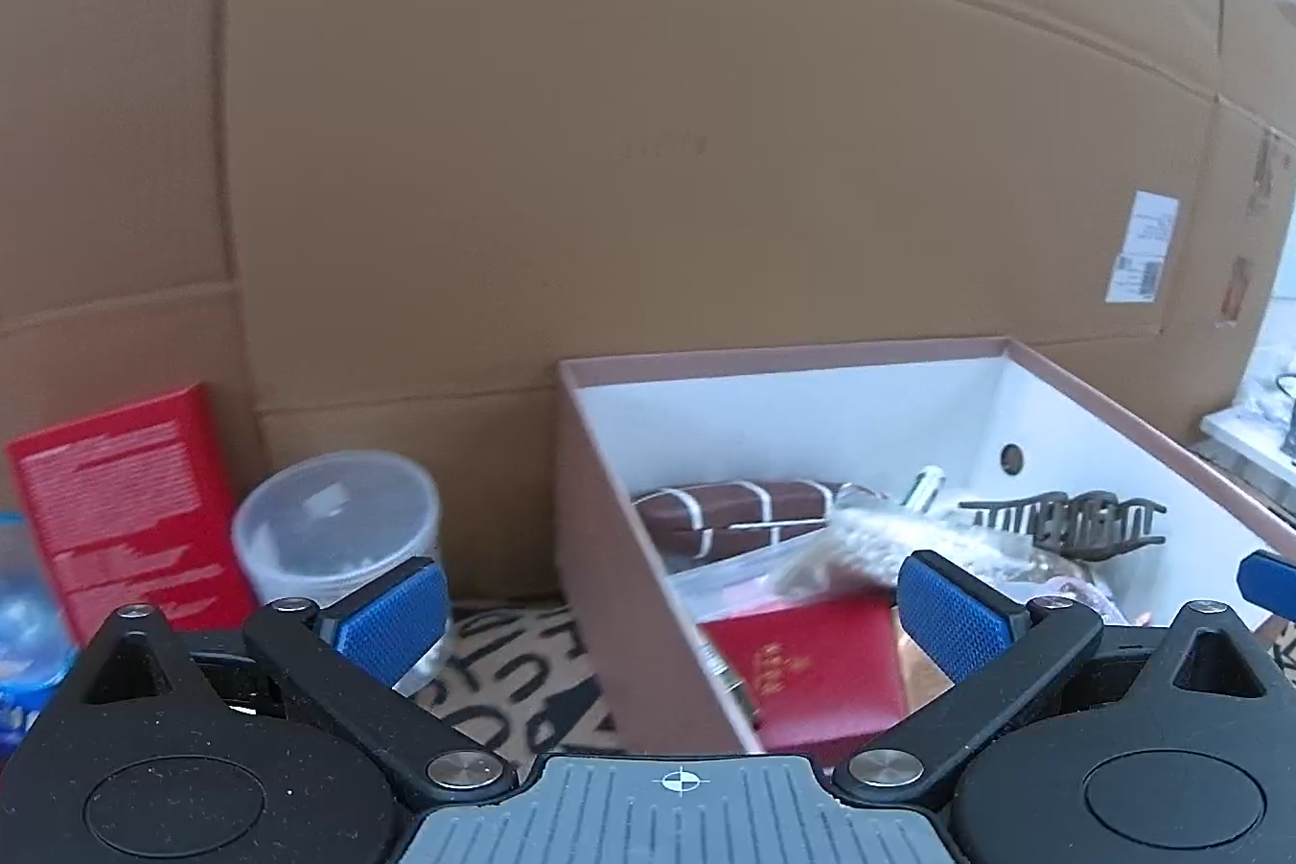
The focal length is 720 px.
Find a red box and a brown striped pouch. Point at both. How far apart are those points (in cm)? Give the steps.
Red box: pixel (129, 506), depth ~ 23.7 cm
Brown striped pouch: pixel (733, 511), depth ~ 34.7 cm
Offset in the image plane ~ 26.1 cm
Depth offset = 34.7 - 23.7 = 11.0 cm
Straight-line distance = sqrt(offset in the image plane**2 + depth offset**2) = sqrt(26.1**2 + 11.0**2) = 28.3 cm
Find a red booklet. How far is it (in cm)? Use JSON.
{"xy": [815, 665], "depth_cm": 23.8}
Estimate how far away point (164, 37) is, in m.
0.209
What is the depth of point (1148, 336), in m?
0.523
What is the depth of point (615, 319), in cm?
34.0
